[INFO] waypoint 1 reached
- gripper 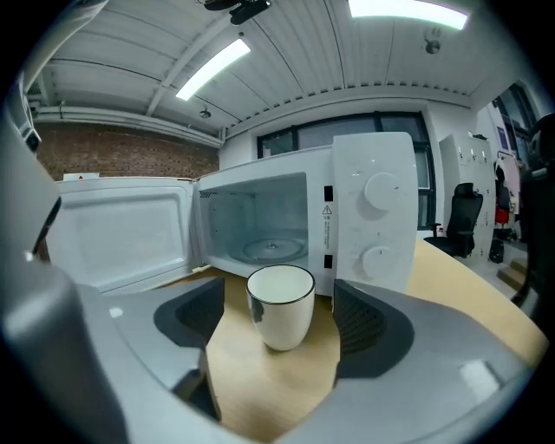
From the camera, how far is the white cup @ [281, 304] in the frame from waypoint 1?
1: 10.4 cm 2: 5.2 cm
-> 1
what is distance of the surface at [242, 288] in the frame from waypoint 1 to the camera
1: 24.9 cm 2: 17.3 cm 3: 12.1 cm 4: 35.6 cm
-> 1
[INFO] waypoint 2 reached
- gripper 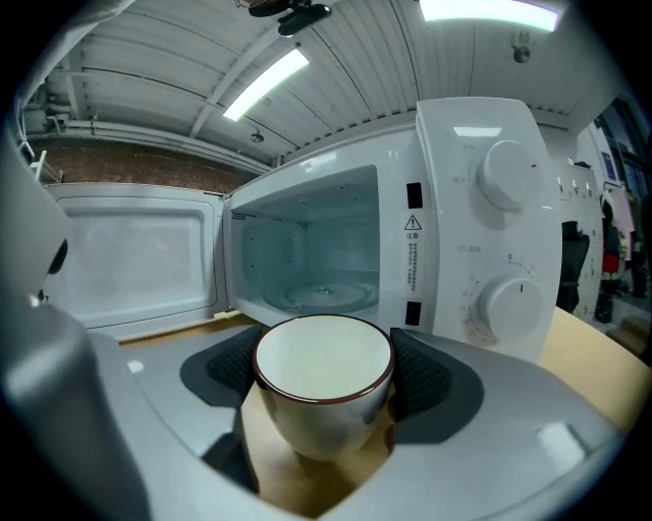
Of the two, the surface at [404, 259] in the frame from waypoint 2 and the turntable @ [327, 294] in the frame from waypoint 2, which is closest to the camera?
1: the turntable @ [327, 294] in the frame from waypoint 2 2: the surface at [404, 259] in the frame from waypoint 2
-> 2
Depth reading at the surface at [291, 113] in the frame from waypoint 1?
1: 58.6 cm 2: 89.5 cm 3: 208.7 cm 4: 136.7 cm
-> 3
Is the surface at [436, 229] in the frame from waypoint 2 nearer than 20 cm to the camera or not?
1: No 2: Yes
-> 2
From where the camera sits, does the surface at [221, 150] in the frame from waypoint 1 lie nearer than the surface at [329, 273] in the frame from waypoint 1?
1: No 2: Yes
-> 1
